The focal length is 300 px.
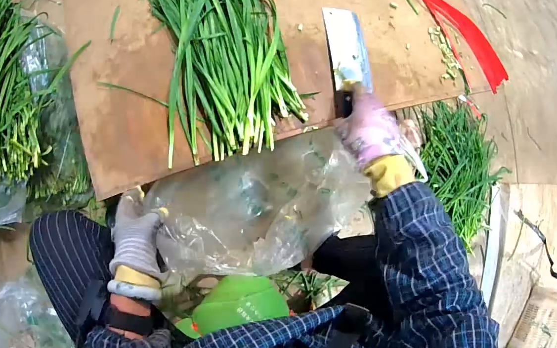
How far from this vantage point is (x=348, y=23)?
50.9 cm

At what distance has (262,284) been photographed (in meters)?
0.582

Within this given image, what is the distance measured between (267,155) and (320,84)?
10.44 inches

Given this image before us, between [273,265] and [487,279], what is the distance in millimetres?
1009

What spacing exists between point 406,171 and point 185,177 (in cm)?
42.9

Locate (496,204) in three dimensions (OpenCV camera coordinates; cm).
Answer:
(88.7, 8.6, 98.7)

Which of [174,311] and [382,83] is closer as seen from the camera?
[382,83]

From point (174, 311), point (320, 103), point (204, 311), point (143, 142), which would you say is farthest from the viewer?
point (174, 311)

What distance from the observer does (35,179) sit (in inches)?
19.33

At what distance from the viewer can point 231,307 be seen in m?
0.535

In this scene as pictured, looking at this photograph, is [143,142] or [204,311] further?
[204,311]

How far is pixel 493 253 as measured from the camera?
0.979 m

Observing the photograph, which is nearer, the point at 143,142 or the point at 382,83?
the point at 143,142

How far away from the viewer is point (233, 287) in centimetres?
56.2

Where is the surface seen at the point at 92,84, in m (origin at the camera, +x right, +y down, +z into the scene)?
(-0.311, -0.164, 0.434)

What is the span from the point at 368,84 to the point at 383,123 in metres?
0.134

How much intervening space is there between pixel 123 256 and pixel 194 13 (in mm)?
382

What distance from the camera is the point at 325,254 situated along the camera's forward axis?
2.110ft

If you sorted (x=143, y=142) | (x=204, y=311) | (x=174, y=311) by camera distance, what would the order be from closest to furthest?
1. (x=143, y=142)
2. (x=204, y=311)
3. (x=174, y=311)

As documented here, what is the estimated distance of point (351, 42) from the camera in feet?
1.652

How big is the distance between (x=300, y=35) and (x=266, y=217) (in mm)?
393

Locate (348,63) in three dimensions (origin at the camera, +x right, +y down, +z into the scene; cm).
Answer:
(12.3, -19.3, 49.5)

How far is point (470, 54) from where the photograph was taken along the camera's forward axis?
0.565 meters
